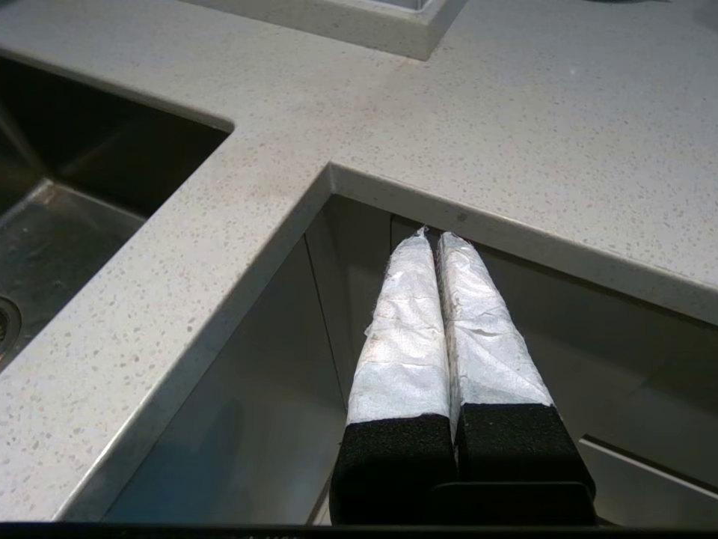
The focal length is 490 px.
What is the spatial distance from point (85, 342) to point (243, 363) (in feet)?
0.457

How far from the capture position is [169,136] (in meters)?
0.529

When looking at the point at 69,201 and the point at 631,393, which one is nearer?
the point at 631,393

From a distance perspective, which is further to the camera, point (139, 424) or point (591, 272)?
point (591, 272)

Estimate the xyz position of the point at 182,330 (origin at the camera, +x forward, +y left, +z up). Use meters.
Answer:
(0.342, 0.121, -0.041)

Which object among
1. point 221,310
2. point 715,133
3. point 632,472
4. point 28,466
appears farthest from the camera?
point 632,472

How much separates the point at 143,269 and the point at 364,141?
8.38 inches

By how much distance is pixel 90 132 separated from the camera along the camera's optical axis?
1.951 ft

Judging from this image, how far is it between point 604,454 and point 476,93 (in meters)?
0.538

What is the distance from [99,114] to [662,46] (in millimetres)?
624

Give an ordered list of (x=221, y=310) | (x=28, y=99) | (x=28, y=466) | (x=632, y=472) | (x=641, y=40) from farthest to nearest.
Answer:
(x=632, y=472)
(x=28, y=99)
(x=641, y=40)
(x=221, y=310)
(x=28, y=466)

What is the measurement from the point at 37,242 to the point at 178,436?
18.37 inches

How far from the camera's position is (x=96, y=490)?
297mm

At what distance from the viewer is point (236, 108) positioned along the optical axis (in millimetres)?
479

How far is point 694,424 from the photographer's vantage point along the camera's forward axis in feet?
1.704

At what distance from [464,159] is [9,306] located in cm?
60.1

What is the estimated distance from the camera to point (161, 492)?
38.2cm

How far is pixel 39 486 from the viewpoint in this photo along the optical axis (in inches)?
11.17

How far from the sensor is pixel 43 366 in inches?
13.01

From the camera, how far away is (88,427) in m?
0.304

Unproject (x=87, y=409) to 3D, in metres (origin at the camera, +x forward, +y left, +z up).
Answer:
(0.311, 0.167, -0.087)

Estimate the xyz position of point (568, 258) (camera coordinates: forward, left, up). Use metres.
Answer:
(0.383, -0.167, 0.009)

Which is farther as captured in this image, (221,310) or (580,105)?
(580,105)
